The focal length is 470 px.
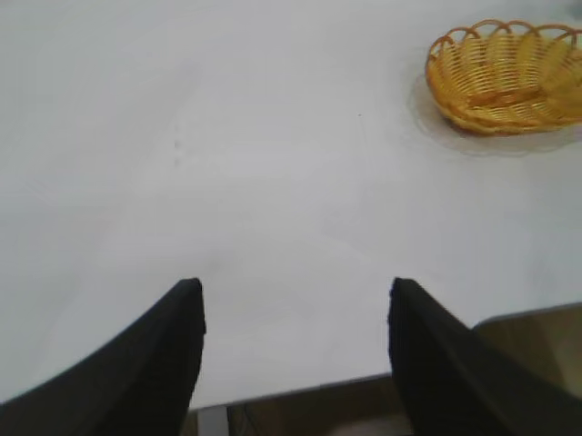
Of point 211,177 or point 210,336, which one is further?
point 211,177

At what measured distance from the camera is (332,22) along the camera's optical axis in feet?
1.630

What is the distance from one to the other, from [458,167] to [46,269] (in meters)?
0.339

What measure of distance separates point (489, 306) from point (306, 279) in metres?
0.133

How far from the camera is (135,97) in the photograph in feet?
1.462

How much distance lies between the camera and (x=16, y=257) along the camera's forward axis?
1.190ft

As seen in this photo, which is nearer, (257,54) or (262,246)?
(262,246)

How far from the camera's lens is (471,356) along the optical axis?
0.276 ft

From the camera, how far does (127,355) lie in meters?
0.083

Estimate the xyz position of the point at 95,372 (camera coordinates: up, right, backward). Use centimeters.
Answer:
(-2.7, -3.3, -7.8)

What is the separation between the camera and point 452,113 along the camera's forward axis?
15.51 inches

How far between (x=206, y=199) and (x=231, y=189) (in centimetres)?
2.2

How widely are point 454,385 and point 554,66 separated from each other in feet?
1.465

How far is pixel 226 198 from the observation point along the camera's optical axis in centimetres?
38.8

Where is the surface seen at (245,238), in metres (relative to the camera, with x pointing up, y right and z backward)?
(-0.026, -0.041, -0.368)

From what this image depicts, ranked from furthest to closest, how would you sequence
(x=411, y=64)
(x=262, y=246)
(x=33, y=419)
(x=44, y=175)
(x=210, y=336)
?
(x=411, y=64), (x=44, y=175), (x=262, y=246), (x=210, y=336), (x=33, y=419)

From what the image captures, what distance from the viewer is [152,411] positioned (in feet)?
0.278

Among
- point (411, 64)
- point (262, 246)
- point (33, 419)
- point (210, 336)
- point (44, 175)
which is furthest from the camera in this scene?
point (411, 64)

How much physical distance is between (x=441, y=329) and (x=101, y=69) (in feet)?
1.511

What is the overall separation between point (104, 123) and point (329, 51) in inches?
8.99

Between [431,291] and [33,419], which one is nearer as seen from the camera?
[33,419]

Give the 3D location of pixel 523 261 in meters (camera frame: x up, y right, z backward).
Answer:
(-0.042, 0.171, -0.357)

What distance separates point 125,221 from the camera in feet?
1.238
